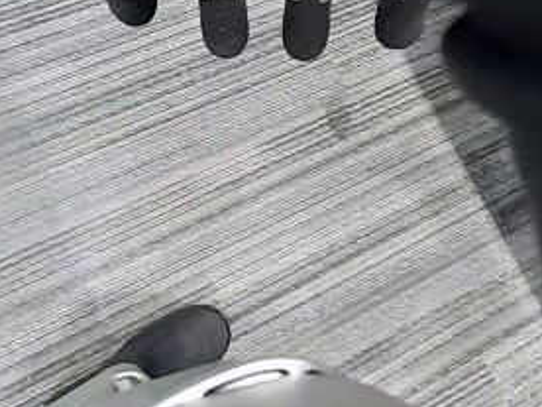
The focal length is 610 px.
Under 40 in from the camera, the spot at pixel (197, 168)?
yes
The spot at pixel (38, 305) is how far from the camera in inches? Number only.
22.2
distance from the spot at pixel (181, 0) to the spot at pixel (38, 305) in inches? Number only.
13.0
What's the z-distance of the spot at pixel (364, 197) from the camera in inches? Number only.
25.3
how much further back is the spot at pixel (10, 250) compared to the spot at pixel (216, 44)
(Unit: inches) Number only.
15.2
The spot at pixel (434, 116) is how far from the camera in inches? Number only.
26.6
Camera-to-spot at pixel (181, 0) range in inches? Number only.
24.7
